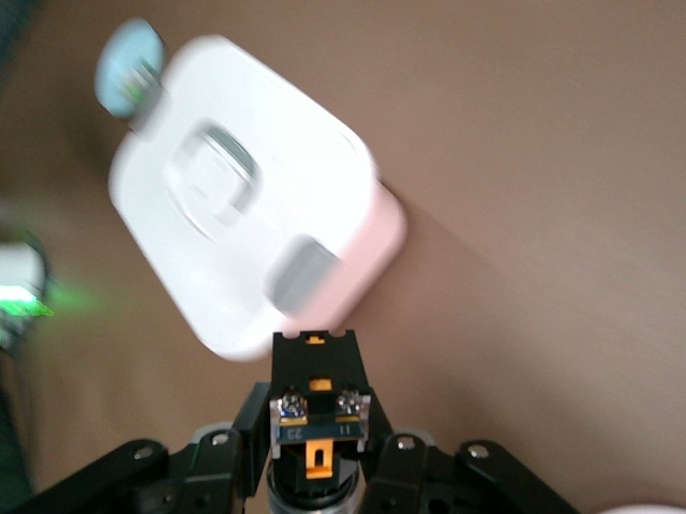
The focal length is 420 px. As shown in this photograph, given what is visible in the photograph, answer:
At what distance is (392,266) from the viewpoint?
0.472 m

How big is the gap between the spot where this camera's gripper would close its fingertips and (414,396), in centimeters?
29.4

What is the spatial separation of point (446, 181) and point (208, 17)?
1.906ft

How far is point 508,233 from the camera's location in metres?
0.414

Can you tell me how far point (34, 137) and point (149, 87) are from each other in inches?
18.91

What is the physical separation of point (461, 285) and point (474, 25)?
302 millimetres

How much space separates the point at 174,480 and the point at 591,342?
367 millimetres

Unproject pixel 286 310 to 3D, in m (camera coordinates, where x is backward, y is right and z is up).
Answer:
(-0.349, -0.049, -0.043)

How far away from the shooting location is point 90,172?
0.858 metres

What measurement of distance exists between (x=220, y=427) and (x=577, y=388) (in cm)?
34.5

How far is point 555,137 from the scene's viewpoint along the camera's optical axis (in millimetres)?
409

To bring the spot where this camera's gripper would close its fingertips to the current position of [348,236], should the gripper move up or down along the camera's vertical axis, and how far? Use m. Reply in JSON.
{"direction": "up", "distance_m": 0.079}

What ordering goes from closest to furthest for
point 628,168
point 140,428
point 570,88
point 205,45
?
point 628,168
point 570,88
point 205,45
point 140,428

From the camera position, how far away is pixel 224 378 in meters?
0.570

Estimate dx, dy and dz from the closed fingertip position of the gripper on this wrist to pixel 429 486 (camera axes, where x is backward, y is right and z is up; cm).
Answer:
(5.8, 3.2, 0.1)

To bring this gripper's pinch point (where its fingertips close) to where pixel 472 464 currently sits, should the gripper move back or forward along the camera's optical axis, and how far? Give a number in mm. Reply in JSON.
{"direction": "back", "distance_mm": 60}

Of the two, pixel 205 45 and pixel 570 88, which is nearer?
pixel 570 88

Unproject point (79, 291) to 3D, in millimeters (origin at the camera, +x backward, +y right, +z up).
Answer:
(-798, -515, -63)

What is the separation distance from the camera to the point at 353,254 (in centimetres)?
38.9

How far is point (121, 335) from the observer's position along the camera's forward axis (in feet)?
2.314

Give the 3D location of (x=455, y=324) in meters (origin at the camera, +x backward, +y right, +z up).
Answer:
(-0.425, 0.112, -0.068)

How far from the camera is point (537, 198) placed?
407 mm

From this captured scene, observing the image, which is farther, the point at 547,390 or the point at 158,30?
the point at 158,30

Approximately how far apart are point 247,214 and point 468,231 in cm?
22.7

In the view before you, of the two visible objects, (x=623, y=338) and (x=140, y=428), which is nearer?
(x=623, y=338)

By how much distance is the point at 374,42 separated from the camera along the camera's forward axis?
0.543m

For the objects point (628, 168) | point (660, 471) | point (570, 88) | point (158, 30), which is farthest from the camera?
point (158, 30)
